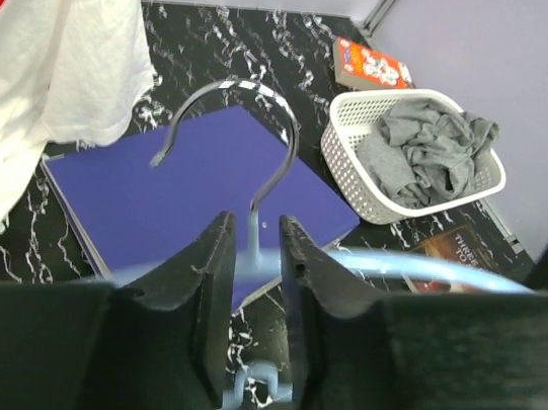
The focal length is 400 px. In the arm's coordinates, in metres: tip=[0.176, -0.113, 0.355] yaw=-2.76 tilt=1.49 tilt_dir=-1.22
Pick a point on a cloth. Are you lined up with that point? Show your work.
Cloth: pixel (45, 60)
Going straight down, the gripper lands at: (139, 366)
Gap right in the picture ~ -0.158 m
Gap up in the picture ~ 0.243 m
Picture right, in the arm's axes = (cos(yaw), sin(yaw)) = (cos(-2.76), sin(-2.76)) = (-0.928, -0.372)
Picture up, in the arm's axes = (-sin(yaw), cos(yaw)) = (0.372, -0.928)
Move = gap right * picture right + gap up * picture up = -0.158 * (-0.928, -0.372) + 0.243 * (0.372, -0.928) = (0.237, -0.167) m
New position = tip + move = (0.176, -0.113) + (0.237, -0.167) = (0.413, -0.280) m
Length of the move = sqrt(0.237**2 + (-0.167)**2) = 0.290 m
Lined up (within 0.02 m)? 0.290 >= 0.02, so no
